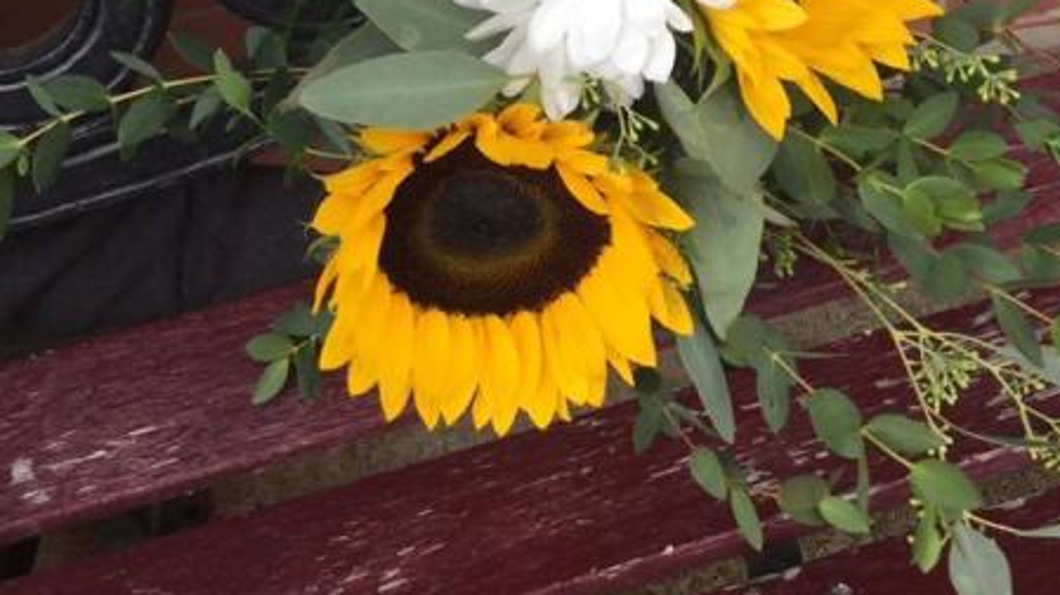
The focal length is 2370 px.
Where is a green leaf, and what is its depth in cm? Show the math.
Position in the image: (402, 90)
Edges: (296, 97), (504, 81)
Size in pixels = sqrt((504 - 296)^2 + (97 - 81)^2) = 209 px
Actual size ≈ 6.0 cm
Distance = focal length * actual size / size in pixels = 2370 * 6.0 / 209 = 68.0 cm
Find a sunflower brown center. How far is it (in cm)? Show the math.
Position in the image: (487, 237)
Edges: (385, 232), (607, 244)
Size in pixels = sqrt((607 - 385)^2 + (244 - 232)^2) = 222 px
Actual size ≈ 6.9 cm
Distance = focal length * actual size / size in pixels = 2370 * 6.9 / 222 = 73.7 cm
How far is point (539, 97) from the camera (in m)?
0.71
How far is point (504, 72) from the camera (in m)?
0.69
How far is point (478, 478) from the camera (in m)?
0.88
